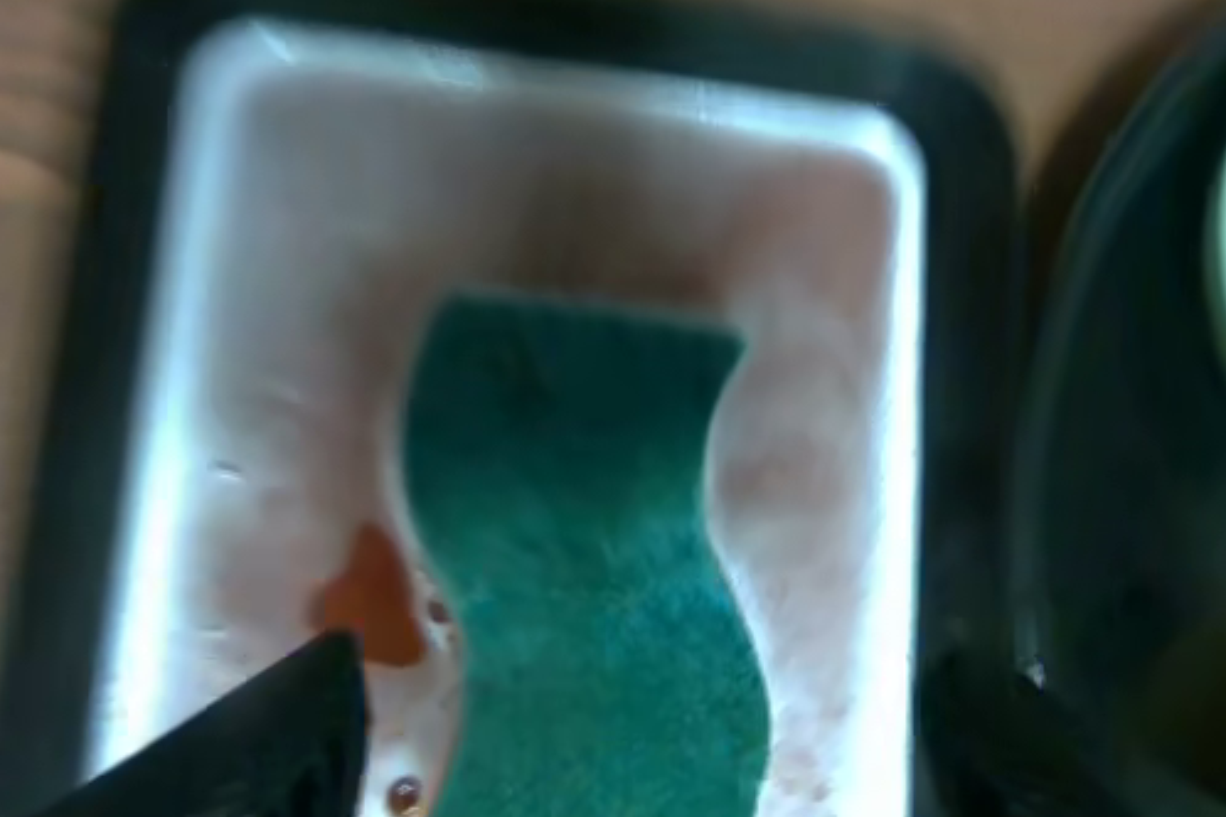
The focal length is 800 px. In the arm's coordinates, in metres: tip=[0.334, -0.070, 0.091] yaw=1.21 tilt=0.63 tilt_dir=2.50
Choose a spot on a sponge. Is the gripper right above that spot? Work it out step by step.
Sponge: pixel (567, 392)
Where the gripper would land: (560, 595)
Gap right in the picture ≈ 0.000 m
Gap up in the picture ≈ 0.047 m
Picture right, in the arm's axes = (cos(yaw), sin(yaw)) = (cos(1.21), sin(1.21)) = (0.353, 0.936)
Picture up, in the arm's axes = (-sin(yaw), cos(yaw)) = (-0.936, 0.353)
Move = gap right × picture right + gap up × picture up = 0.000 × (0.353, 0.936) + 0.047 × (-0.936, 0.353) = (-0.044, 0.017) m
New position = tip + move = (0.334, -0.070) + (-0.044, 0.017) = (0.290, -0.053) m
Distance to move = √((-0.044)² + 0.017²) = 0.047 m
Lined up (within 0.02 m)? 0.047 ≥ 0.02, so no
